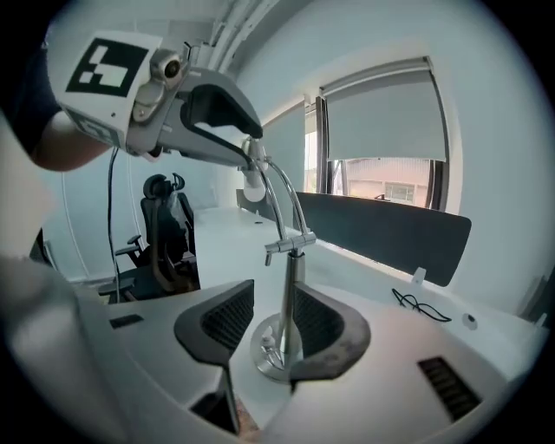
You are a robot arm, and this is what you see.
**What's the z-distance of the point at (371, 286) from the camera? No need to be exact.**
Looks like 34 cm.

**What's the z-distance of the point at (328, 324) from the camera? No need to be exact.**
Looks like 6 cm.

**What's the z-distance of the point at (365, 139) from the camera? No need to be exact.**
Looks like 59 cm.

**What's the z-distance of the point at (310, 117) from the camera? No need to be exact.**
Looks like 85 cm.

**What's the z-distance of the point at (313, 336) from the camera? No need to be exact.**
Looks like 7 cm.

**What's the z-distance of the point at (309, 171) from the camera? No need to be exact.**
Looks like 95 cm.

